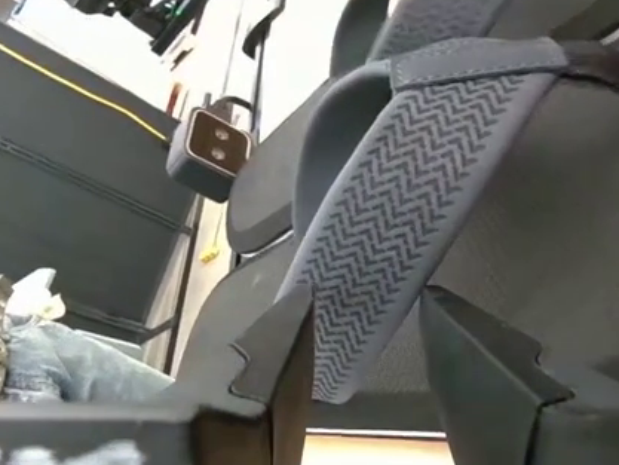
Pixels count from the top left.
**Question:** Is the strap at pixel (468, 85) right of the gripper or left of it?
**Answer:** My answer: right.

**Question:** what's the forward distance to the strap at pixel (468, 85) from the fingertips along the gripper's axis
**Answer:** Roughly 0.008 m.

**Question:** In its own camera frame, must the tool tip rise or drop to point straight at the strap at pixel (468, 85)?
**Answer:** Up from the camera's view.

